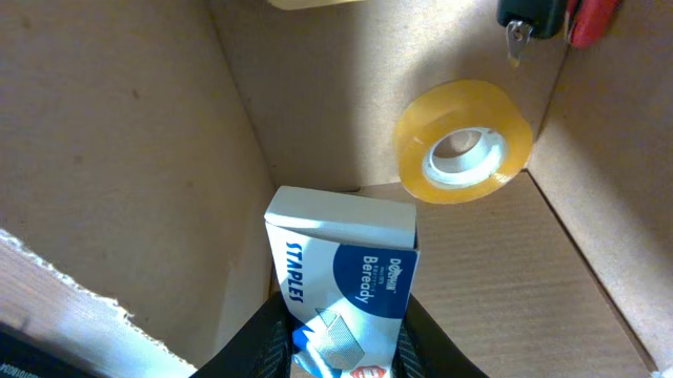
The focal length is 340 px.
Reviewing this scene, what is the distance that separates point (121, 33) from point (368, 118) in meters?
0.10

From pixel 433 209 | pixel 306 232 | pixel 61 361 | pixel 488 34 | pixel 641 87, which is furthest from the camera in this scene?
pixel 61 361

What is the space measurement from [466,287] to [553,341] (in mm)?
33

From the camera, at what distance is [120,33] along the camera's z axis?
69 mm

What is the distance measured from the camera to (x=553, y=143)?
147 millimetres

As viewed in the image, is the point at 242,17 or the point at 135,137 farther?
the point at 242,17

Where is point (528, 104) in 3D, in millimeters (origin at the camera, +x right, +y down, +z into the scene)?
(81, -36, 145)

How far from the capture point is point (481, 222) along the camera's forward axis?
6.11 inches

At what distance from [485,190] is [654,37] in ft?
0.26

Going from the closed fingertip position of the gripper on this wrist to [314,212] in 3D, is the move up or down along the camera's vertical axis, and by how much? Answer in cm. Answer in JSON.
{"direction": "up", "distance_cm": 2.9}

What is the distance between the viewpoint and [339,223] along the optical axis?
0.07m

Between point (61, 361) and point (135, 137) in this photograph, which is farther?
point (61, 361)

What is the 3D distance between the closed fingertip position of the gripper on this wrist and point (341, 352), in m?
0.01

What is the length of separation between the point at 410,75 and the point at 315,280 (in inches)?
3.67

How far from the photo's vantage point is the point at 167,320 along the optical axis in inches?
2.80

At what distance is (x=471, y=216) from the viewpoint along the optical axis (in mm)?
158

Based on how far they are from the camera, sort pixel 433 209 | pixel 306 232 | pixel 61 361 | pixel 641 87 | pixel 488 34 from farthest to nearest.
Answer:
pixel 61 361 → pixel 433 209 → pixel 488 34 → pixel 641 87 → pixel 306 232

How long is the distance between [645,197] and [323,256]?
10.4 cm

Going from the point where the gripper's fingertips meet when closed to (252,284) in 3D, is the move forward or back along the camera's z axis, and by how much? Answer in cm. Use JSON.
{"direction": "forward", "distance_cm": 3.0}

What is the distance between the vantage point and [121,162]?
0.06 m

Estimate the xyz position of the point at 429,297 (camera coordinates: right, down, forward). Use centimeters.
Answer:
(3.5, 4.3, 13.4)

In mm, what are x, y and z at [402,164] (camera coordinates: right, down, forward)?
(27, -11, 146)

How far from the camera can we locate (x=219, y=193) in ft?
0.35

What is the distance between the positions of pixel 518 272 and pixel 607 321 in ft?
0.10

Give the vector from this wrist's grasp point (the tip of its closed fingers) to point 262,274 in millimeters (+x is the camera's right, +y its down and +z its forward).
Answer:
(-30, 1, 42)

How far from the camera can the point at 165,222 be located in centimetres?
7.5
